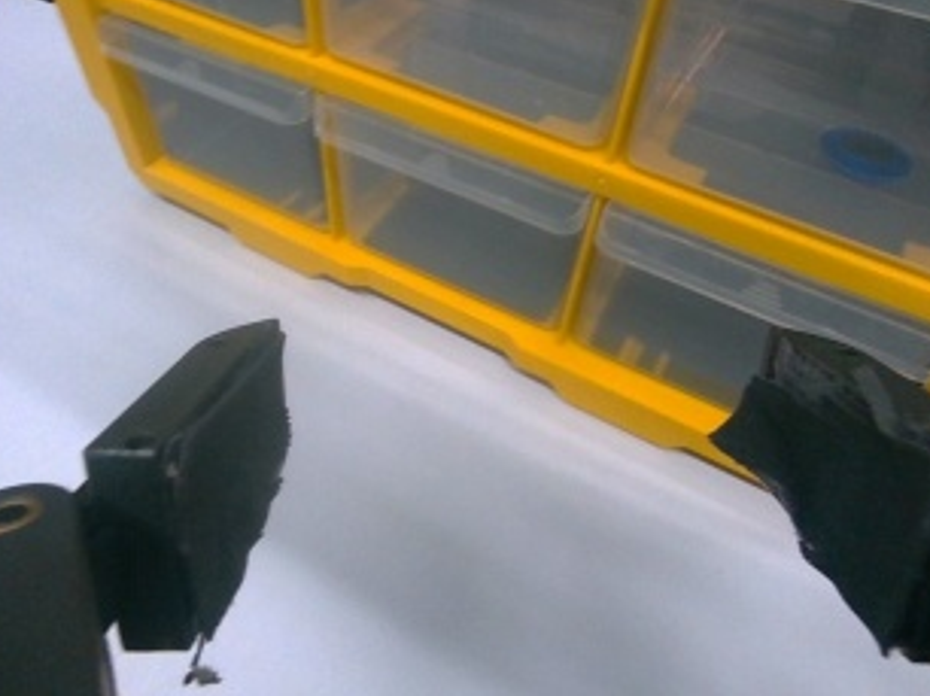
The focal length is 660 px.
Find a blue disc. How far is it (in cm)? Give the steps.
Location: (861, 153)
Edge pixels: (857, 180), (872, 134)
Size in the image = sqrt((872 - 857)**2 + (180 - 134)**2) = 48 px
True size ~ 1.3 cm
Distance from the camera = focal length * true size / size in the image = 660 * 1.3 / 48 = 17.9 cm
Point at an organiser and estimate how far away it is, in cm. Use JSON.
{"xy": [463, 217], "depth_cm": 27.4}
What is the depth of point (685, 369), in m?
0.267
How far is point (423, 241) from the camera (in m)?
0.297
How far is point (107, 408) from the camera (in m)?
0.288
